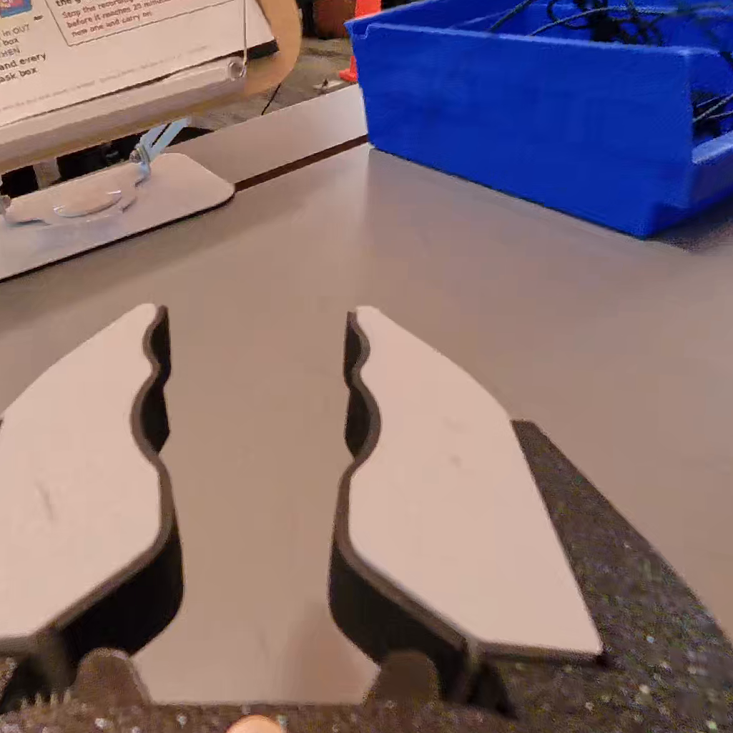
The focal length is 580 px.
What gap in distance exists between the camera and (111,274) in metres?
0.381

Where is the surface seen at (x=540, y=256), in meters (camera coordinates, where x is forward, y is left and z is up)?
(0.365, -0.098, 0.066)

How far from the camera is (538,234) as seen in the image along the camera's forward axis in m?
0.387

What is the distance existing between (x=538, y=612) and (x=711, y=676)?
16mm

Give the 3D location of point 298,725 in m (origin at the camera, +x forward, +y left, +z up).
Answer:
(0.051, 0.007, -0.032)

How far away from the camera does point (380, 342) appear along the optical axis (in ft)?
0.372

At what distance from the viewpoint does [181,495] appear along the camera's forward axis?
22.9cm

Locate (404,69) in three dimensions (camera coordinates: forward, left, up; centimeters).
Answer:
(44.7, -2.4, 22.6)

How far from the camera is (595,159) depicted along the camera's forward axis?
365 millimetres

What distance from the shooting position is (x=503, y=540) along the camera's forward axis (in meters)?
0.077

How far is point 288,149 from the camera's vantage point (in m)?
0.554

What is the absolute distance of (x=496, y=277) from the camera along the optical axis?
1.144ft

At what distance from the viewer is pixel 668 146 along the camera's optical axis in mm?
329

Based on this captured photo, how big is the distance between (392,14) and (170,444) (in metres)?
0.422
